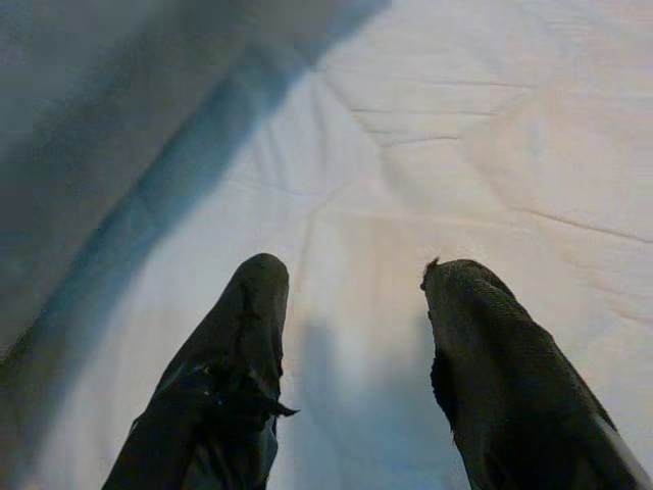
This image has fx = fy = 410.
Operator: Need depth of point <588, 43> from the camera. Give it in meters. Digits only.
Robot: 0.186
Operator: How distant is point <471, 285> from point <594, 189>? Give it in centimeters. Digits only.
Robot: 10.8
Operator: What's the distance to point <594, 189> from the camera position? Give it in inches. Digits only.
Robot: 6.1
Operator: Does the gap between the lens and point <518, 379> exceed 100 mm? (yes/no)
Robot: no
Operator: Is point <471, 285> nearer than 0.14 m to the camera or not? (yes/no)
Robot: yes
